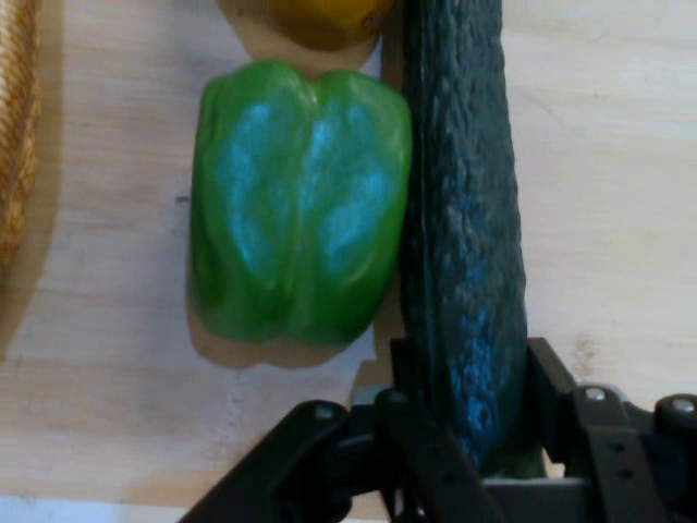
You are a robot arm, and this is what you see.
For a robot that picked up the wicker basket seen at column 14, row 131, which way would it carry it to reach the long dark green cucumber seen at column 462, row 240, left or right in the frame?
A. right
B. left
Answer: A.
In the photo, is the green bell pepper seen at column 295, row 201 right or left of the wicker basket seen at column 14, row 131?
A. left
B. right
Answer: B.
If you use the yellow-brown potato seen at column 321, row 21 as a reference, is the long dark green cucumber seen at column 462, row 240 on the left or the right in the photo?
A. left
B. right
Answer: B.
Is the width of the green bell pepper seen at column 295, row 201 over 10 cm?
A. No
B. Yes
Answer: A.
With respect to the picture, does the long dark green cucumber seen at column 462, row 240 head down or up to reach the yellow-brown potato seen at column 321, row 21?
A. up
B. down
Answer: A.
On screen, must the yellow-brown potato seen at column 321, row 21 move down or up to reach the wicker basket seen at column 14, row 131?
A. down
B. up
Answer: A.
